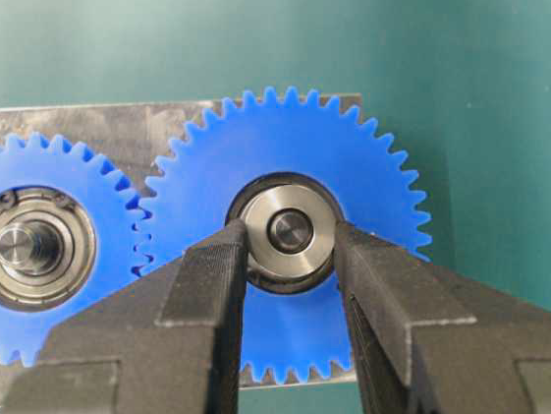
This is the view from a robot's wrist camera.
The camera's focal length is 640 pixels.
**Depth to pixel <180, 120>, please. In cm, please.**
22.0

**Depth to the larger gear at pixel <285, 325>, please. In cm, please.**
17.8

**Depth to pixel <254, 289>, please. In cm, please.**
18.4

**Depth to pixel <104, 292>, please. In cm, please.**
17.3

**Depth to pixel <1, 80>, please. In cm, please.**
24.1

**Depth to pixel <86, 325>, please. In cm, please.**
8.7

